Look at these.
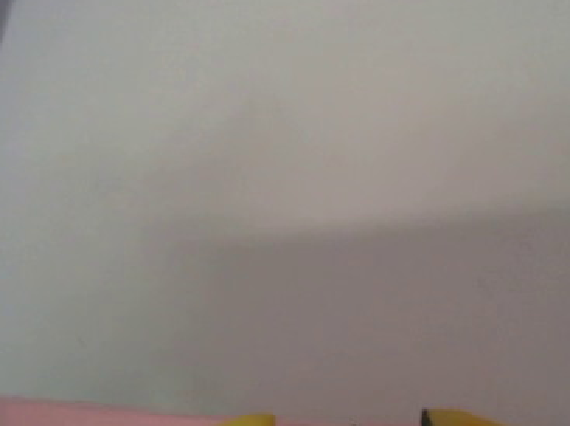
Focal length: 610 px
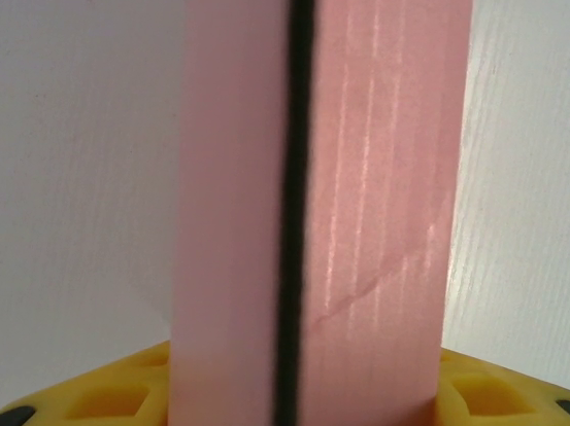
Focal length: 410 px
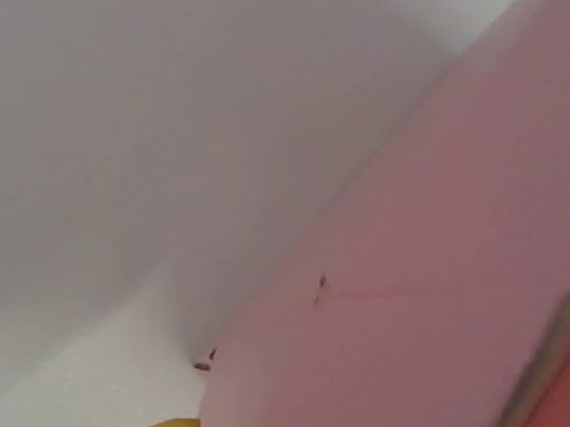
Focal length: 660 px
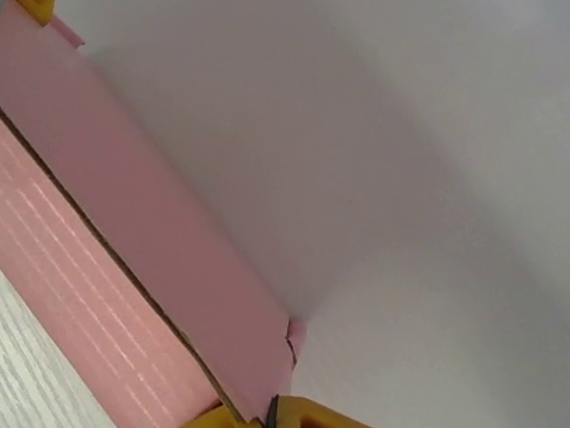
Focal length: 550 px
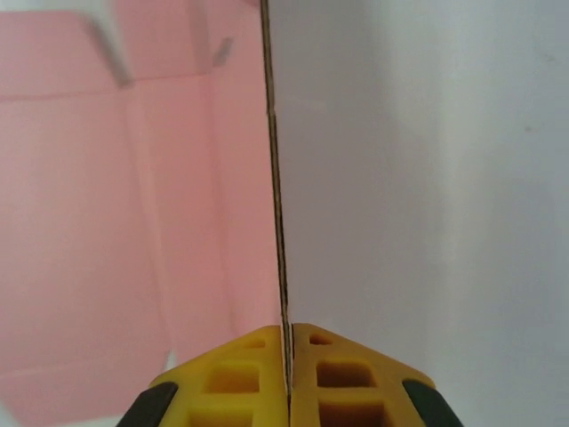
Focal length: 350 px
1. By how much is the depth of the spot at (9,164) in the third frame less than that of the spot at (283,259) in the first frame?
0.043 m
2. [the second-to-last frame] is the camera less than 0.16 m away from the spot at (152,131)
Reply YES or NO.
NO
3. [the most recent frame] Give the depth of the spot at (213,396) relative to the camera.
0.061 m
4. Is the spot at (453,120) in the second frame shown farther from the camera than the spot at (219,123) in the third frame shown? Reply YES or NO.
NO
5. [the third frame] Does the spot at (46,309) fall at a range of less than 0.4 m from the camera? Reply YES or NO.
YES
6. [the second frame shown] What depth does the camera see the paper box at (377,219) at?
0.061 m
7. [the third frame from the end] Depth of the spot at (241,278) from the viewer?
0.214 m
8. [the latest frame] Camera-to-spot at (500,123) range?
0.193 m
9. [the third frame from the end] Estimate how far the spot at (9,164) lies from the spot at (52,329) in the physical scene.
0.053 m
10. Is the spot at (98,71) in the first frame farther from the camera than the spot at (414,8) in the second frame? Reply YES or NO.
YES
